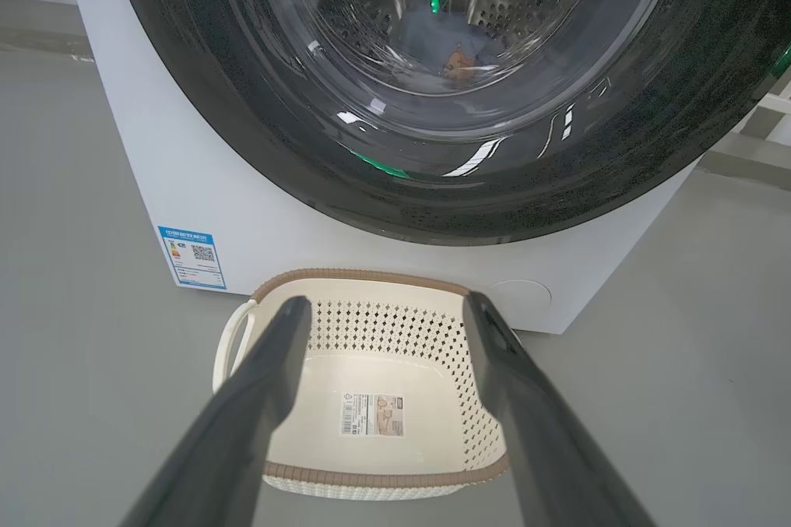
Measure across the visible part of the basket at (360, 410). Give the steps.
Physical span ≈ 22.4 cm
Opposite edges: (360, 271), (360, 499)
Span in pixels = 499 − 271 = 228 px
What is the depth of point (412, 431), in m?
0.444
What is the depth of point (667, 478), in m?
0.454
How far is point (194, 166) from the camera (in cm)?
38.5
